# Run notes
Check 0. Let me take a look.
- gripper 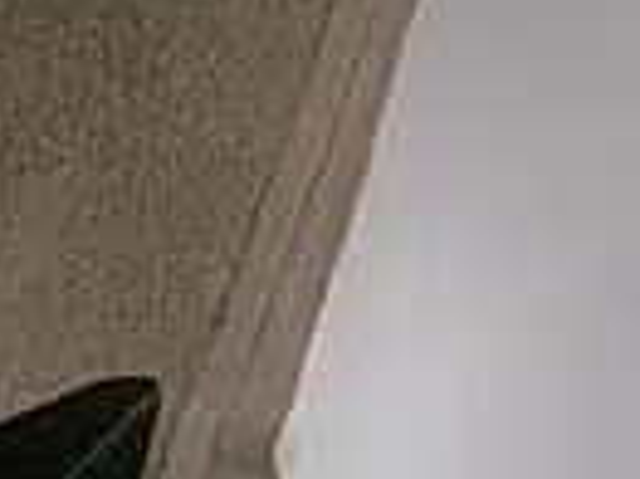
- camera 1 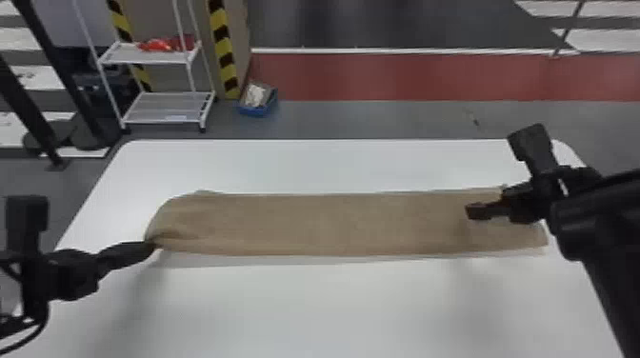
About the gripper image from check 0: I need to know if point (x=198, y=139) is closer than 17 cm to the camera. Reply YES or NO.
NO
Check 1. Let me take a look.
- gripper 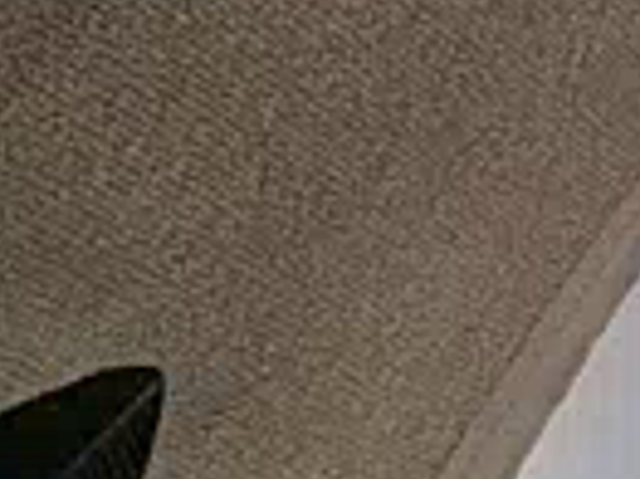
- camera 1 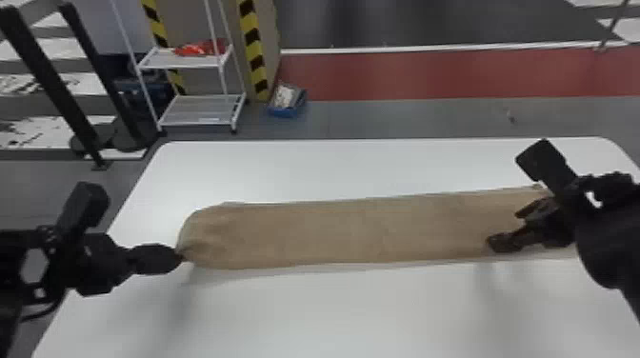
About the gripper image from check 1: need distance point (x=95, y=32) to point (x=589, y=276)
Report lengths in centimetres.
11.7 cm
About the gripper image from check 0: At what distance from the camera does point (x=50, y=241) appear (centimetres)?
21.7 cm
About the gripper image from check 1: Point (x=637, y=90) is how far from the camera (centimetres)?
23.1 cm
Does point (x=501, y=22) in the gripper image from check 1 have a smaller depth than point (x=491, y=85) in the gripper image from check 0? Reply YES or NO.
YES
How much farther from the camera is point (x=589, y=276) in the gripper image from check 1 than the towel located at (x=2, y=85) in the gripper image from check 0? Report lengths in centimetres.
3.3 cm
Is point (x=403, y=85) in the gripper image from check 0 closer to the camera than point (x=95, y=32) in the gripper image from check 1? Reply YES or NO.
NO
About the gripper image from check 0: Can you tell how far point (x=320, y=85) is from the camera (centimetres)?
23.3 cm
